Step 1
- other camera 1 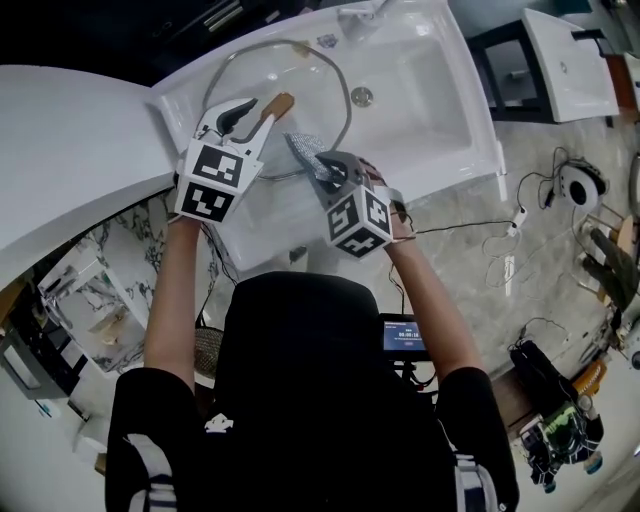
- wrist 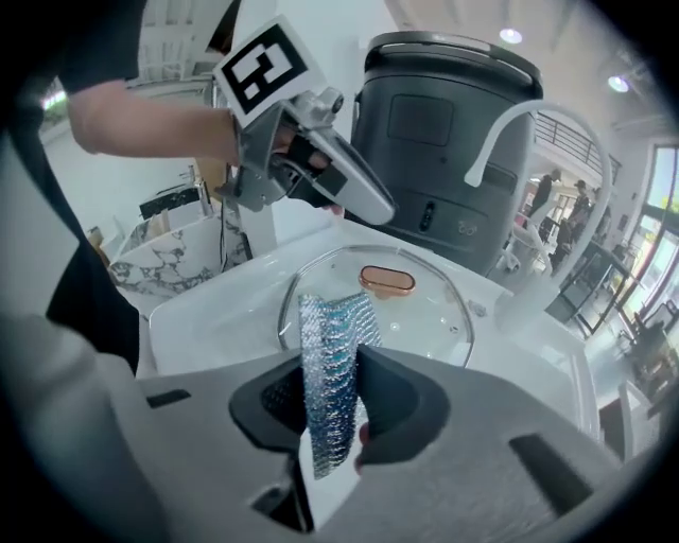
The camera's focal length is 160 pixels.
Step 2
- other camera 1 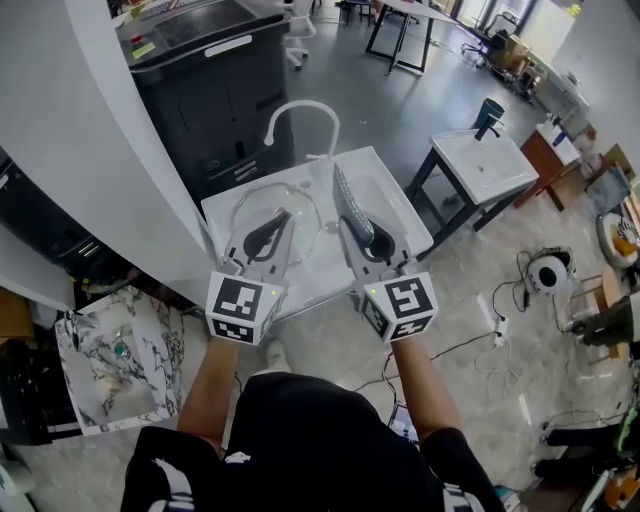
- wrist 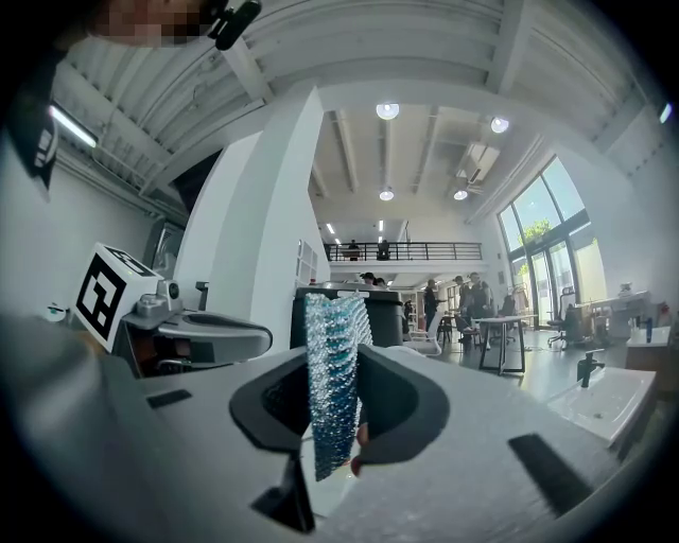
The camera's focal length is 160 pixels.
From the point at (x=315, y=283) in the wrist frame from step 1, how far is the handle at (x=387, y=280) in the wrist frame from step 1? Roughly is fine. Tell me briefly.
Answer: Straight line: 16 centimeters.
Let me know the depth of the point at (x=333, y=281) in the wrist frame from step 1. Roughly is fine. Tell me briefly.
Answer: 32 centimeters, roughly.
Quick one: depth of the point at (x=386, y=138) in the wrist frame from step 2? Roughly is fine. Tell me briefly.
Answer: 404 centimeters.
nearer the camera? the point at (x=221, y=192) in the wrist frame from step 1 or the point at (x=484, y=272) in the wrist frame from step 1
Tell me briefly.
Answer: The point at (x=221, y=192) in the wrist frame from step 1, it seems.
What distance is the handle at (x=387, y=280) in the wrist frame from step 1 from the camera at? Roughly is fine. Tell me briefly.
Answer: Close to 20 centimeters.
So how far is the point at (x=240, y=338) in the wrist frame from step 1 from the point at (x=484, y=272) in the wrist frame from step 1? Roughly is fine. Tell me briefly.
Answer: Close to 66 centimeters.
